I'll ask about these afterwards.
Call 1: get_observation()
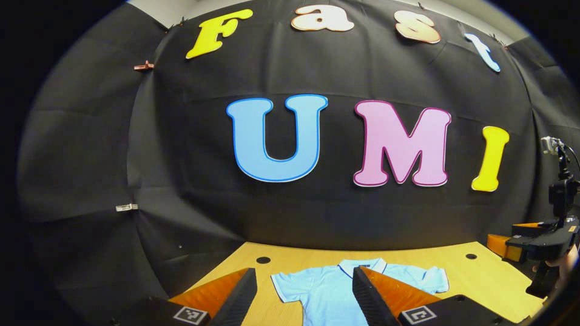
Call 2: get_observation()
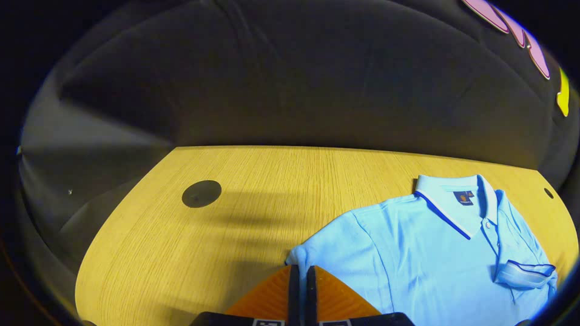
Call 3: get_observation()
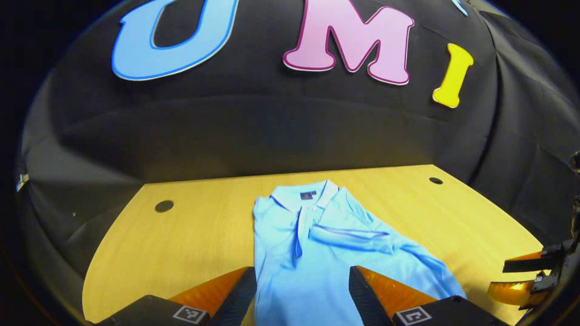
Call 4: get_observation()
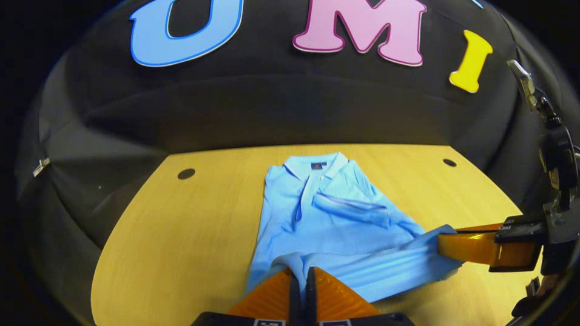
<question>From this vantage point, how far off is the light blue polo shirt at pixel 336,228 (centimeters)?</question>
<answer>31.0</answer>
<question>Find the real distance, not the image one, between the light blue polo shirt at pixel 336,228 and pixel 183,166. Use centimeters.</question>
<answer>47.4</answer>
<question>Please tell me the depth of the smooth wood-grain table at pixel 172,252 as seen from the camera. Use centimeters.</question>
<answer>26.9</answer>
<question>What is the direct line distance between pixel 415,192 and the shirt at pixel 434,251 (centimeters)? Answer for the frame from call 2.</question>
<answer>9.6</answer>
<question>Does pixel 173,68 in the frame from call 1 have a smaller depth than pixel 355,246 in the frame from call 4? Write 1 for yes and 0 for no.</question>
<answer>0</answer>
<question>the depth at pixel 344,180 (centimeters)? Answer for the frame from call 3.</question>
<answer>53.5</answer>
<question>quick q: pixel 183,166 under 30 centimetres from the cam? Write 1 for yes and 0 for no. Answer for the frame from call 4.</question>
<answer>0</answer>
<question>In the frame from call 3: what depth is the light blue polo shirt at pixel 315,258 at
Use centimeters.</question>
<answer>27.0</answer>
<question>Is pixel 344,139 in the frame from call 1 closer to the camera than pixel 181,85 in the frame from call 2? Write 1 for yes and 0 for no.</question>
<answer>0</answer>
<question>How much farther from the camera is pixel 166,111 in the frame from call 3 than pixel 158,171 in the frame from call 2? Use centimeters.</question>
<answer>10.1</answer>
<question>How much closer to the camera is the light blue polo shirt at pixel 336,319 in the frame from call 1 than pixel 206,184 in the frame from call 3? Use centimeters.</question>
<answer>21.0</answer>
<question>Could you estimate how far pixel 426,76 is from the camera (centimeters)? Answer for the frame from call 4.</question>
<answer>39.7</answer>
